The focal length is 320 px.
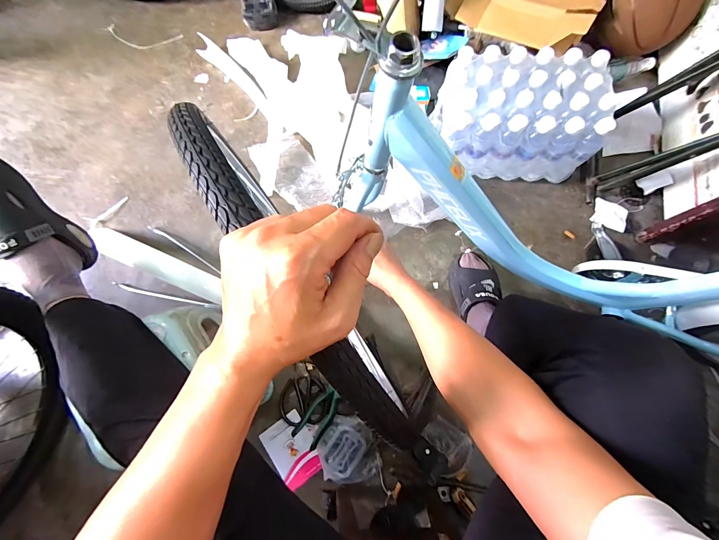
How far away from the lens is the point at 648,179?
89.7 cm

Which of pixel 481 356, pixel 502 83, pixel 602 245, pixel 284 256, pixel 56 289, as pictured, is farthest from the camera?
pixel 502 83

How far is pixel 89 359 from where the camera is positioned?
494mm

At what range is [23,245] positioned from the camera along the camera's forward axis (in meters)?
0.523

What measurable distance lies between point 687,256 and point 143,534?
1.183 metres

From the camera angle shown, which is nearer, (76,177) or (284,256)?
(284,256)

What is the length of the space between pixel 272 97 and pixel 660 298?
1025 millimetres

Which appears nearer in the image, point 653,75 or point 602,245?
point 602,245

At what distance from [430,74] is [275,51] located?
0.501 m

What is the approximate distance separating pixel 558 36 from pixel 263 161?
864 mm

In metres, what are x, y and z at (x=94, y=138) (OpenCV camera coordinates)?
(-0.785, -0.388, 0.942)

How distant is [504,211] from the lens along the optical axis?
2.928 feet

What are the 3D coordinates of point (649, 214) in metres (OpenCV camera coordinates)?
(0.810, -0.155, 0.888)

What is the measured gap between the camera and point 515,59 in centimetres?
75.1

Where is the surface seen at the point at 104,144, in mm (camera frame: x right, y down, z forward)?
(-750, -371, 937)

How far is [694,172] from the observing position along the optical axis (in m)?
0.792

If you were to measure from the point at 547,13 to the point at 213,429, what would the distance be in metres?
1.177

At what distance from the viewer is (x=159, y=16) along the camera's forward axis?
3.456 ft

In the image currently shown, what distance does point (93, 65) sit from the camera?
100.9cm

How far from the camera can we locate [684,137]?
0.849 m

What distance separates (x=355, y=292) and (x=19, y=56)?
1.542m

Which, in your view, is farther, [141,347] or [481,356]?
[141,347]

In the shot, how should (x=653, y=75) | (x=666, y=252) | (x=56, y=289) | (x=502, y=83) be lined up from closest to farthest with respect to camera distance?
1. (x=56, y=289)
2. (x=502, y=83)
3. (x=666, y=252)
4. (x=653, y=75)
